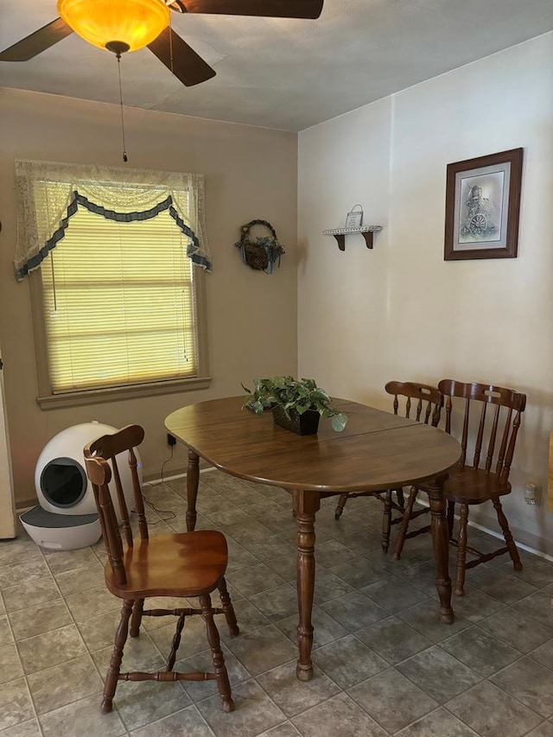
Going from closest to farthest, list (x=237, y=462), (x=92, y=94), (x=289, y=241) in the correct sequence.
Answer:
(x=237, y=462)
(x=92, y=94)
(x=289, y=241)

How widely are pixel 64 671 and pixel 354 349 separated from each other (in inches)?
106

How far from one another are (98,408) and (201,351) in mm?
844

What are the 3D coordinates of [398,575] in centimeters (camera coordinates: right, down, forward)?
(60, 102, 268)

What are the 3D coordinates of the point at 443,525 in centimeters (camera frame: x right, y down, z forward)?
(68, 64, 223)

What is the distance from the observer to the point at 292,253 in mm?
4426

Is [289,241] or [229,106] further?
[289,241]

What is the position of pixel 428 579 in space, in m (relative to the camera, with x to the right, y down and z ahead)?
(0.73, 1.02, 2.64)

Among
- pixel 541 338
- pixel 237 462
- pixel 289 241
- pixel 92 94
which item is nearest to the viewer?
pixel 237 462

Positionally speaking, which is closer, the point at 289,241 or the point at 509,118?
the point at 509,118

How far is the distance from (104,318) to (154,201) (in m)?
0.86

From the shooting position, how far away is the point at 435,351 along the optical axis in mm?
3338

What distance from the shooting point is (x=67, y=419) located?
3.62 m

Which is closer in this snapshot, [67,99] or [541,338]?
[541,338]

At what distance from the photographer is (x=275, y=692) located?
1.94m

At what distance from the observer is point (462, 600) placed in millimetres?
2467

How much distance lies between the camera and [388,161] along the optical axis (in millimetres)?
3521

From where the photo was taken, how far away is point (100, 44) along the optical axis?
1725mm

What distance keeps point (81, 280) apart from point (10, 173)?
73cm

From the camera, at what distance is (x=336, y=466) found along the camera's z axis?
200 cm

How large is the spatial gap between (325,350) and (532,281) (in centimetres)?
180

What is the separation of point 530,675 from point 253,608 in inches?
44.1

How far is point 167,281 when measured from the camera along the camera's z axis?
12.7 ft
